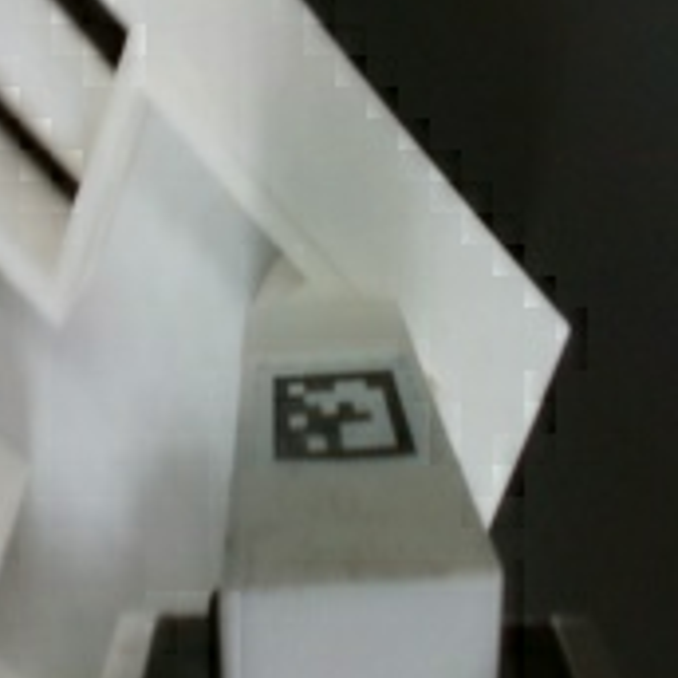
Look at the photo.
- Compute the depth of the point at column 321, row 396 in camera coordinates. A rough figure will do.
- The point at column 321, row 396 sits about 9 centimeters away.
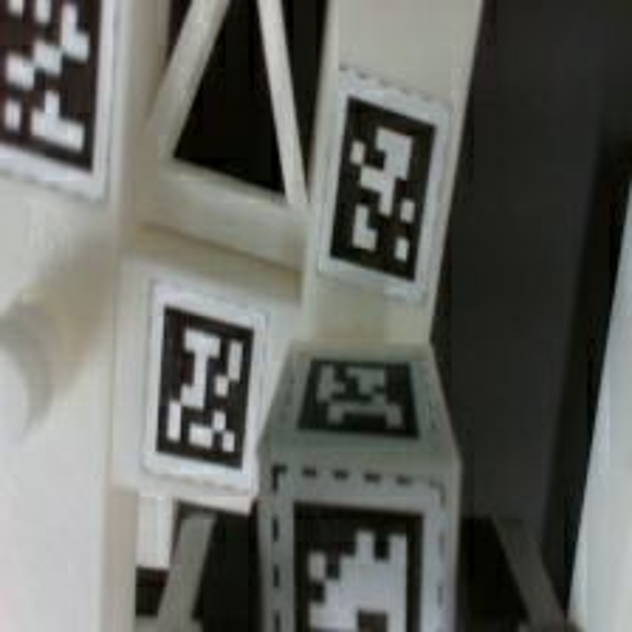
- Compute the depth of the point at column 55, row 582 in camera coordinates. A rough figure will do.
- The point at column 55, row 582 sits about 10 centimeters away.
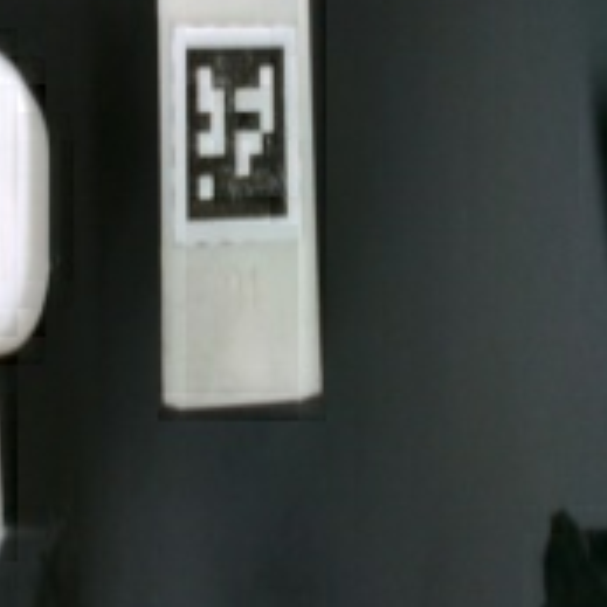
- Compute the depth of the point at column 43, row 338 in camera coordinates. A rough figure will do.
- The point at column 43, row 338 sits about 13 centimeters away.
